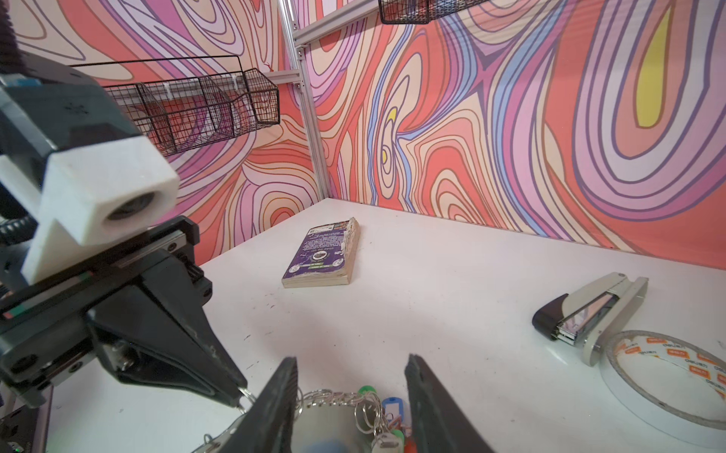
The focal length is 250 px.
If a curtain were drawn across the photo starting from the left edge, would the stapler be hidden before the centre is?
No
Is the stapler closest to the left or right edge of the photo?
Right
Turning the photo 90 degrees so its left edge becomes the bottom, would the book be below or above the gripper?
Below
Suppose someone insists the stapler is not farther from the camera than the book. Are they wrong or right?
Right
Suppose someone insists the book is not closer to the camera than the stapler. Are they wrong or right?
Right
